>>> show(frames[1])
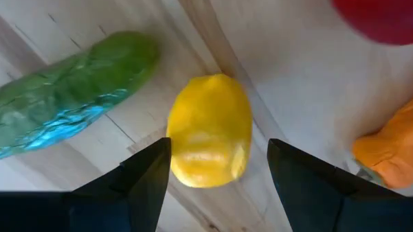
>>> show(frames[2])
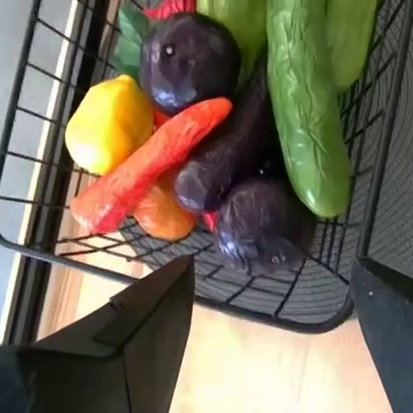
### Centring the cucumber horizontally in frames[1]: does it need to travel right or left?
right

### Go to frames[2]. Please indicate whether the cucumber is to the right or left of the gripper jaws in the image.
right

